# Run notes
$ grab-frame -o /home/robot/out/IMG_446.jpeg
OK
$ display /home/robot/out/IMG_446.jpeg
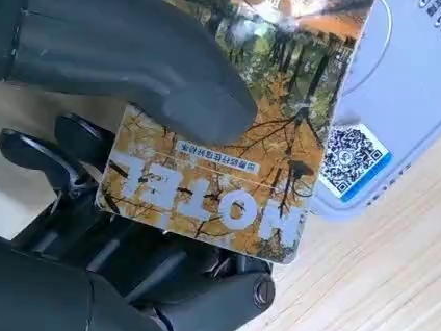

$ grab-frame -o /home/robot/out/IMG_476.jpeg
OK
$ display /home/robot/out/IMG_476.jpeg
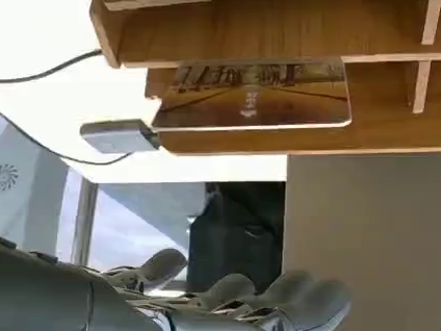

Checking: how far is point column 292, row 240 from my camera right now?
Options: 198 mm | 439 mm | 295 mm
295 mm
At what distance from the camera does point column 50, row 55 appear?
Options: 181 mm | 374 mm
374 mm
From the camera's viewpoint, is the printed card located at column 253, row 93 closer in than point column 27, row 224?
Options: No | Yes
Yes
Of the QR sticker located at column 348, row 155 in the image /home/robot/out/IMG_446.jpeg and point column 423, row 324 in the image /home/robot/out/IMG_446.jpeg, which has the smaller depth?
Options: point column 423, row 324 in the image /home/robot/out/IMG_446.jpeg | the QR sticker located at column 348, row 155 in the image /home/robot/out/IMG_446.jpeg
the QR sticker located at column 348, row 155 in the image /home/robot/out/IMG_446.jpeg
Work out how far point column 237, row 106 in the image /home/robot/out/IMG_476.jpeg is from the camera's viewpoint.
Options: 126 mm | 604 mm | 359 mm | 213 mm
126 mm
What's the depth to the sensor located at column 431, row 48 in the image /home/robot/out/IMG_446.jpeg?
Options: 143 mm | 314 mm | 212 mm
143 mm
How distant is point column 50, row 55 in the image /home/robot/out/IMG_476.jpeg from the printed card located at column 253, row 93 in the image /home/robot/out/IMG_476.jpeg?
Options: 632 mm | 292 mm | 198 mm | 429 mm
292 mm
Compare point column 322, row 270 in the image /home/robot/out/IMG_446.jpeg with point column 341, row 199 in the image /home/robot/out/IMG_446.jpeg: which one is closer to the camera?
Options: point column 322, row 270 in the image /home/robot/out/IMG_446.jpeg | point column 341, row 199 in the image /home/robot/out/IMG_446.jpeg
point column 341, row 199 in the image /home/robot/out/IMG_446.jpeg
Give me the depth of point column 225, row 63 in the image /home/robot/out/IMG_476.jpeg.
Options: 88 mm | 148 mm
148 mm
